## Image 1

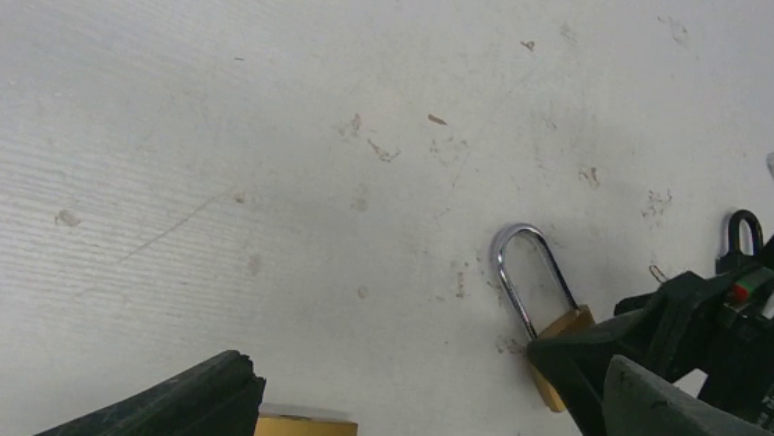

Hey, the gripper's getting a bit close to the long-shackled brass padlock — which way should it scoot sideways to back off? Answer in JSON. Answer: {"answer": "left"}
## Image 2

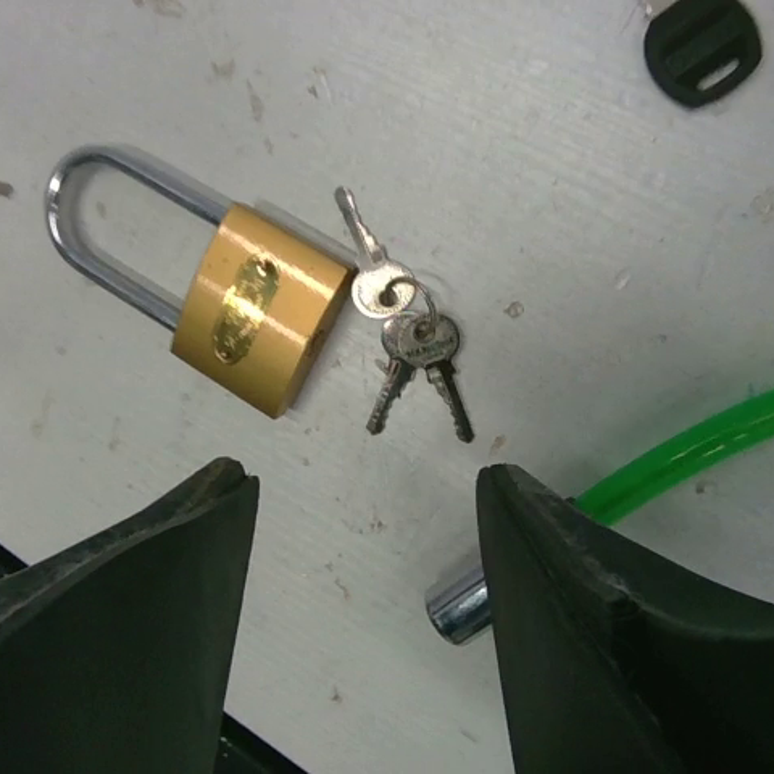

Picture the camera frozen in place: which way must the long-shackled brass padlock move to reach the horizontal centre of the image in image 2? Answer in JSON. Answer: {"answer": "right"}
